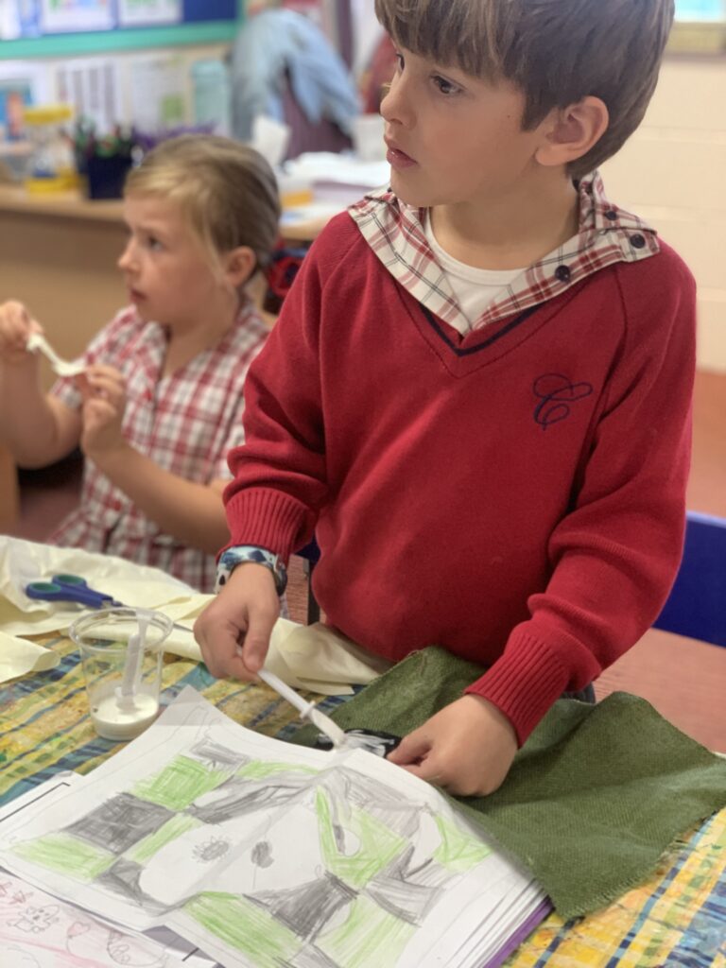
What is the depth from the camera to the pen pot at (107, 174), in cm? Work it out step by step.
Opposite edges: (83, 168), (131, 168)
Physical size across the view ≈ 10.6 cm
Apparent size = 131 - 83 = 48 px
Focal length ≈ 1170 px
Distance from the camera = focal length × physical size / apparent size = 1170 × 10.6 / 48 = 258.4 cm
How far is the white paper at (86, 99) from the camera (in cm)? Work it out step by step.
Opposite edges: (101, 59), (101, 131)
Physical size across the view ≈ 24.2 cm
Apparent size = 131 - 59 = 72 px
Distance from the camera = focal length × physical size / apparent size = 1170 × 24.2 / 72 = 393.2 cm
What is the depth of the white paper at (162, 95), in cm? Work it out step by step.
Opposite edges: (157, 57), (157, 133)
Physical size across the view ≈ 27.9 cm
Apparent size = 133 - 57 = 76 px
Distance from the camera = focal length × physical size / apparent size = 1170 × 27.9 / 76 = 429.5 cm
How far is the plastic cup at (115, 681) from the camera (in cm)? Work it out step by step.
Opposite edges: (120, 607), (120, 740)
Physical size across the view ≈ 10.6 cm
Apparent size = 740 - 607 = 133 px
Distance from the camera = focal length × physical size / apparent size = 1170 × 10.6 / 133 = 93.2 cm
